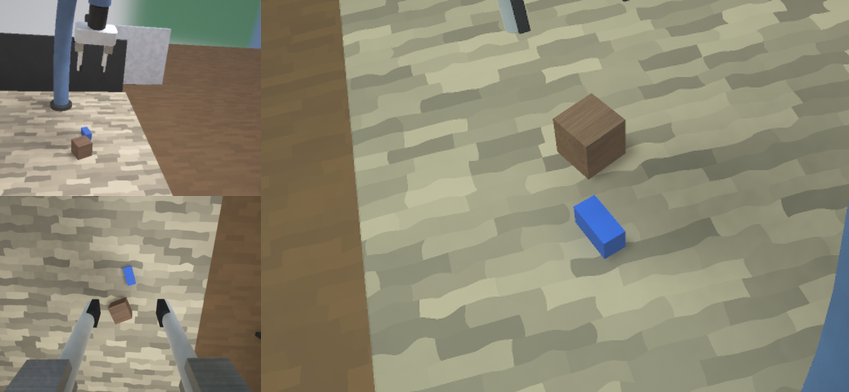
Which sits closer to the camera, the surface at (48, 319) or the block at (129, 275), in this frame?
The block at (129, 275)

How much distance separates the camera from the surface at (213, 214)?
34.5 cm

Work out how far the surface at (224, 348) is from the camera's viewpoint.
123.1 cm

